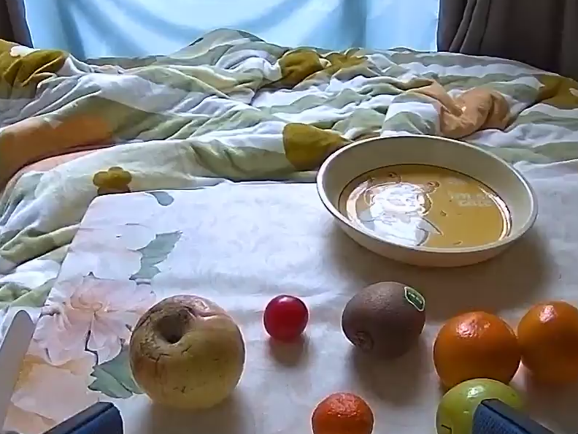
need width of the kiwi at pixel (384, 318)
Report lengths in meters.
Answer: 0.051 m
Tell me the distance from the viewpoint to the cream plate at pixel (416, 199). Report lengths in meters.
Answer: 0.495 m
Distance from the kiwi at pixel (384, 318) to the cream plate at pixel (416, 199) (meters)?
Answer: 0.191 m
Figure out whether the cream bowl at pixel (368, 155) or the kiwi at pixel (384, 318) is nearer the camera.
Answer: the kiwi
